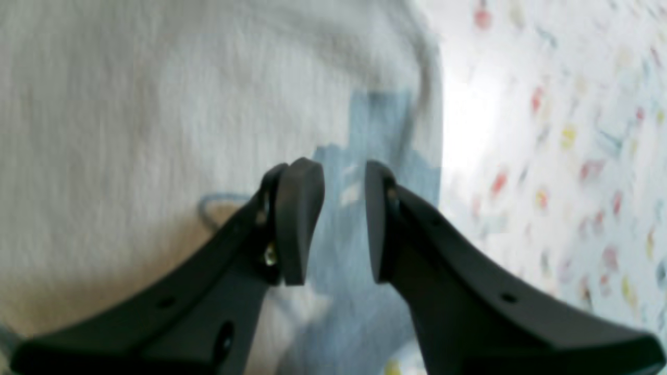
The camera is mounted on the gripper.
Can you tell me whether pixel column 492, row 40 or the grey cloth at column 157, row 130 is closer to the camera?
the grey cloth at column 157, row 130

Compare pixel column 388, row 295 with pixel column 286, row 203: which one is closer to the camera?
Pixel column 286, row 203 is closer.

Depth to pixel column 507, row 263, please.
Approximately 19.1 centimetres.

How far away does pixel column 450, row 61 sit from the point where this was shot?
I'd say 18.5 centimetres.

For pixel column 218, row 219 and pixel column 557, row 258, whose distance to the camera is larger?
It's pixel column 557, row 258.

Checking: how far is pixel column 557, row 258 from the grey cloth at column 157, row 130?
Looks like 27.0 centimetres.

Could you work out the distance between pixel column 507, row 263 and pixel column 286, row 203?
It's about 17.6 centimetres.

